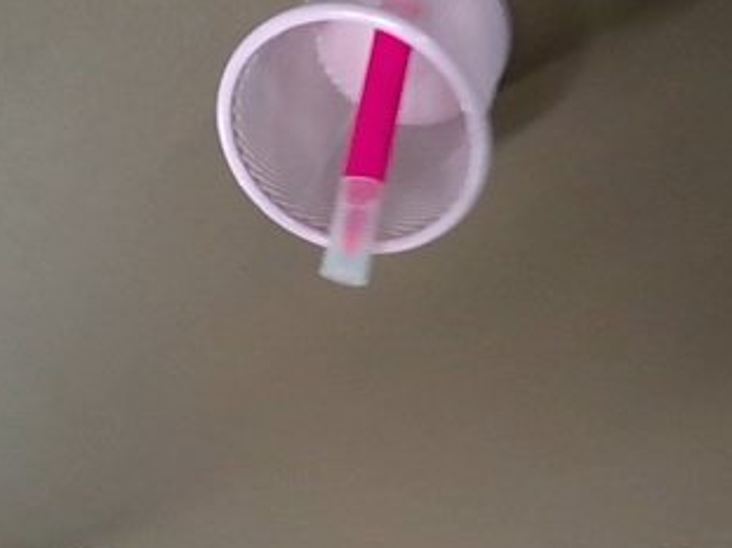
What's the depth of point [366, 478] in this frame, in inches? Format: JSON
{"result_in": 21.4}

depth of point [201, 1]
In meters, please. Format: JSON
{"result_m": 0.376}

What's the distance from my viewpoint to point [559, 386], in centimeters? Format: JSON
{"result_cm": 46.5}

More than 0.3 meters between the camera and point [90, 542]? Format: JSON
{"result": true}

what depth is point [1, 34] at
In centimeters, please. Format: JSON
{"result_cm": 40.9}

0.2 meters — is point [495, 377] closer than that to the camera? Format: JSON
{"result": false}

